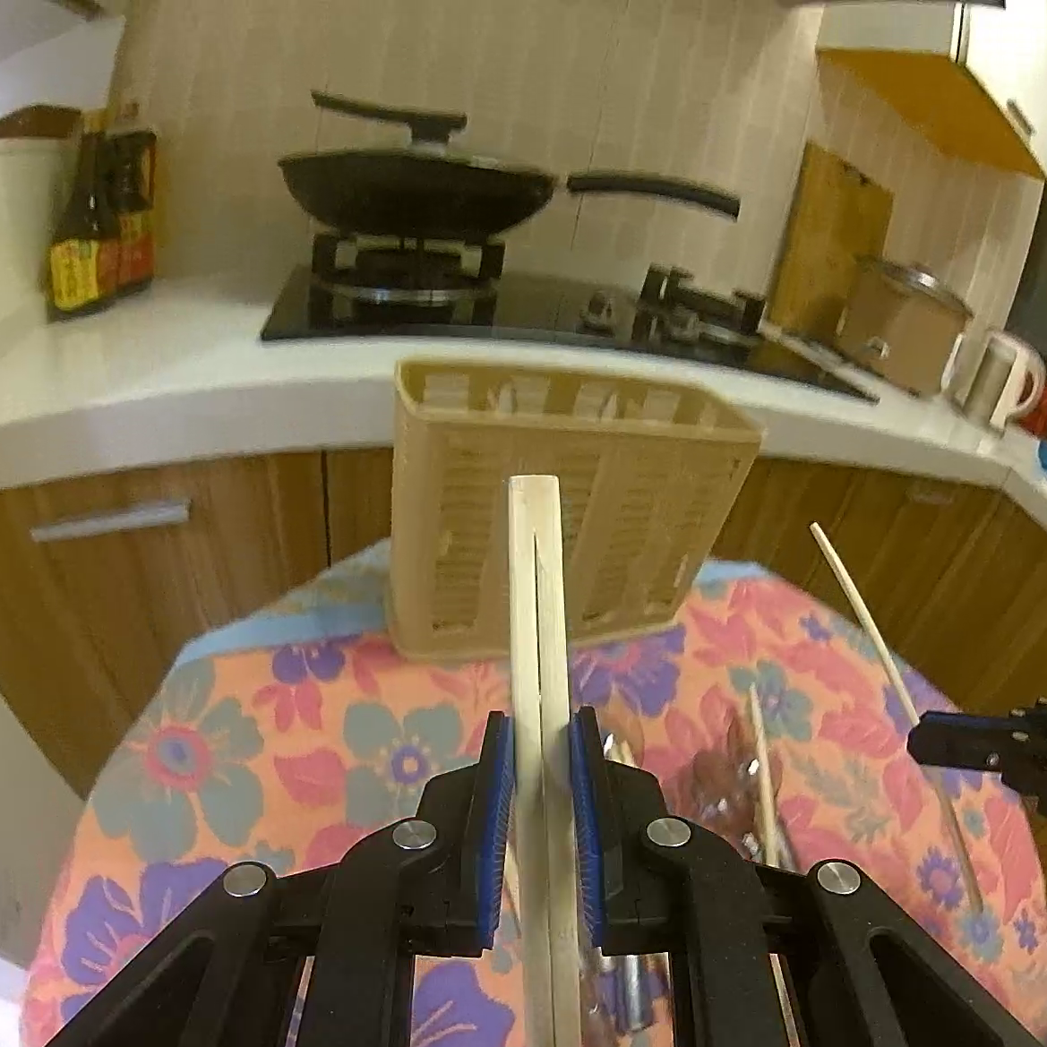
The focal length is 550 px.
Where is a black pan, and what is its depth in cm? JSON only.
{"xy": [422, 187], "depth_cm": 40.0}
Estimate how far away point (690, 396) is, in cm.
31.6
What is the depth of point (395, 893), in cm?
6.3
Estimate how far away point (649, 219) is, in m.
0.841
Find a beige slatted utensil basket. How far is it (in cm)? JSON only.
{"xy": [651, 462], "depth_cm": 25.2}
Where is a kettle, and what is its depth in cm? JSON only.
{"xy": [999, 398], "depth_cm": 81.4}
